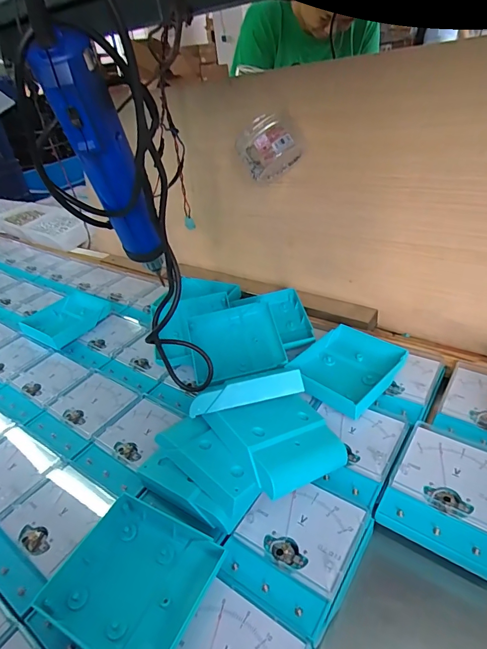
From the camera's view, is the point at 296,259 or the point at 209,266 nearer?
the point at 296,259

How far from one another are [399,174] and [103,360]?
477mm

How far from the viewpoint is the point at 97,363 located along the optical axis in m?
0.588

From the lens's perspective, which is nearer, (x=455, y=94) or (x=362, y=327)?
(x=455, y=94)

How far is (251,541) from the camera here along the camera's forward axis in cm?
34.9

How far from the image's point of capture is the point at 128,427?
1.558ft

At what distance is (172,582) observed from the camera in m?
0.316

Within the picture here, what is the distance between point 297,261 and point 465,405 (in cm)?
31.6

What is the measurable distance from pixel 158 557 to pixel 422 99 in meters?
0.536

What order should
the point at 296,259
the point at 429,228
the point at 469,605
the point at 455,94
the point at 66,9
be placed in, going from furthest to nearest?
1. the point at 296,259
2. the point at 429,228
3. the point at 455,94
4. the point at 469,605
5. the point at 66,9

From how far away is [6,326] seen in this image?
0.707 meters

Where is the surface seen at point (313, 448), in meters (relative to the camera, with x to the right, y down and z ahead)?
(0.066, 0.117, 0.376)

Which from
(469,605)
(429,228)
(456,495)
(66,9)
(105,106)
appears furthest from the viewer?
(429,228)

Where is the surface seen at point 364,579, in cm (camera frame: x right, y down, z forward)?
(10.3, 21.6, 33.8)

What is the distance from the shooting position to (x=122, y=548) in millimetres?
343

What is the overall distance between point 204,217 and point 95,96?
450mm

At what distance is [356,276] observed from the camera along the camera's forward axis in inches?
23.10

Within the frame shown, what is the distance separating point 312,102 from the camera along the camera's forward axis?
50.1 cm

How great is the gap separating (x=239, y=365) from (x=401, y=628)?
302 millimetres

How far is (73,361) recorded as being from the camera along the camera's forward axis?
596 millimetres

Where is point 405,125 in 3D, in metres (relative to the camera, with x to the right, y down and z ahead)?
(0.190, -0.234, 0.468)

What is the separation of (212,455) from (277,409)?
0.260 feet
